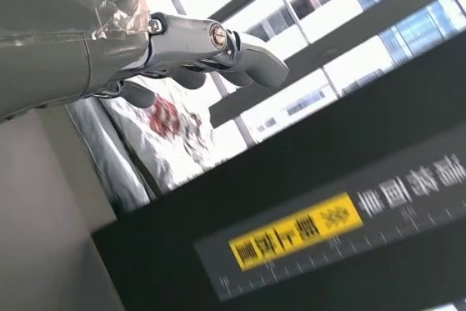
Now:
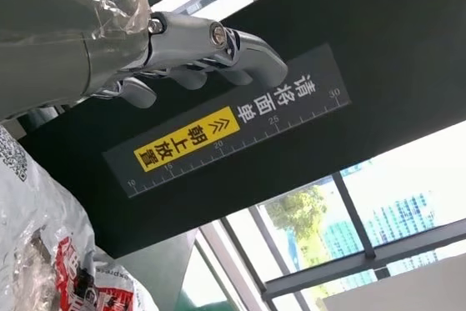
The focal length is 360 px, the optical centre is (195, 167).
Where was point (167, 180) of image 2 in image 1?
[267, 282]
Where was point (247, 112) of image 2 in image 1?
[372, 203]
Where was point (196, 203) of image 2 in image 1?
out of view
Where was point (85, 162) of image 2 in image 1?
[173, 252]
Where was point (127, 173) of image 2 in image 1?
[220, 269]
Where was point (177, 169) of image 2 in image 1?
[280, 269]
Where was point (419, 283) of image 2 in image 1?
out of view
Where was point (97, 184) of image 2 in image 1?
[183, 279]
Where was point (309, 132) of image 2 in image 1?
[462, 231]
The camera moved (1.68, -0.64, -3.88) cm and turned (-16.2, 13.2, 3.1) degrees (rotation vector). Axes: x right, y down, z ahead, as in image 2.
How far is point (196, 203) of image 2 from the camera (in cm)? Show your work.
Match in image 1: out of view, so can't triangulate
Estimated depth ≈ 32.5 cm
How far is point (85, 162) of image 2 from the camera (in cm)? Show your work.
Match in image 1: (173, 252)
Lens distortion: small
With the camera's turn undone = (173, 252) rotated by (16.2, -13.2, -3.1) degrees = (90, 153)
Disparity in y = 153 − 162 = -9 px, too small to triangulate
Estimated depth ≈ 32.9 cm
